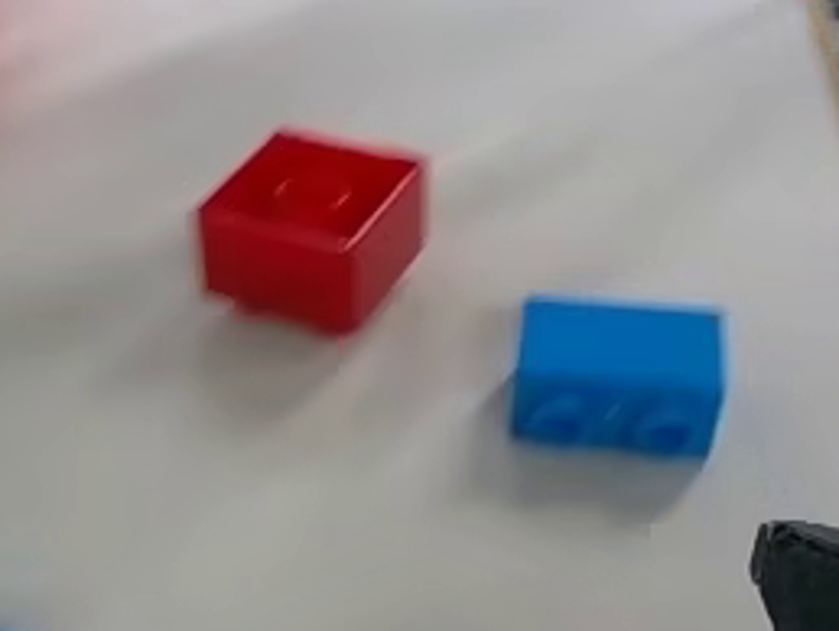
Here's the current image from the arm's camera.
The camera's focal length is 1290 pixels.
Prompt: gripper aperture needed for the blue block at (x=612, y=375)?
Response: 3.2 cm

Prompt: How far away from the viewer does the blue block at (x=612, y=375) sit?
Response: 20.1 cm

